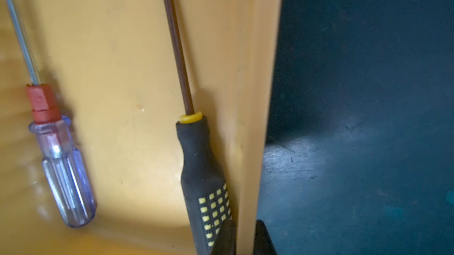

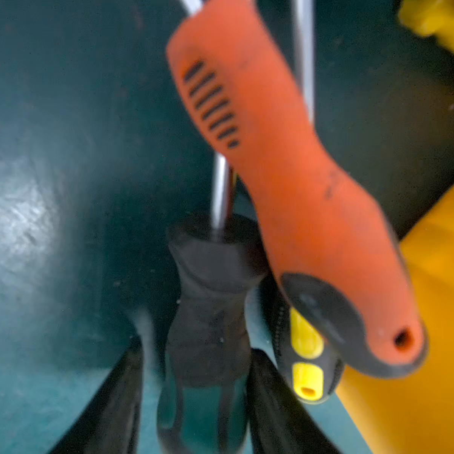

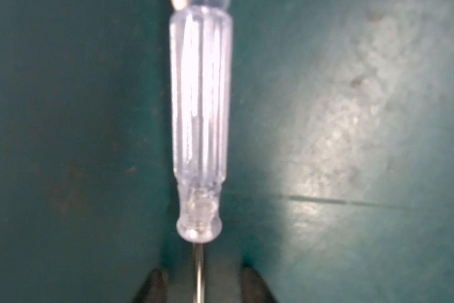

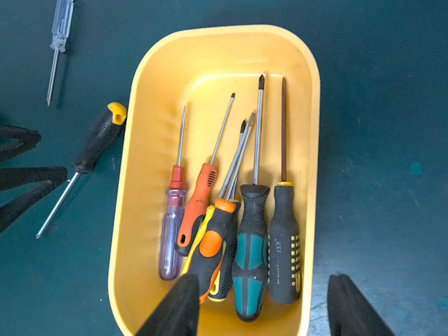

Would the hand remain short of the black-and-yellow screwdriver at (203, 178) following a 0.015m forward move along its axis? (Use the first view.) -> yes
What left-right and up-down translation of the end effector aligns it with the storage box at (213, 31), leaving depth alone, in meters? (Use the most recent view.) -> I'd say 0.041m to the left and 0.073m up.
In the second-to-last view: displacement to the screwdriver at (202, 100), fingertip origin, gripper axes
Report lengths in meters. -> About 0.001m to the left, 0.069m up and 0.007m forward.
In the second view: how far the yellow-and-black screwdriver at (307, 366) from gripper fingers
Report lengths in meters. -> 0.039m from the fingertips.
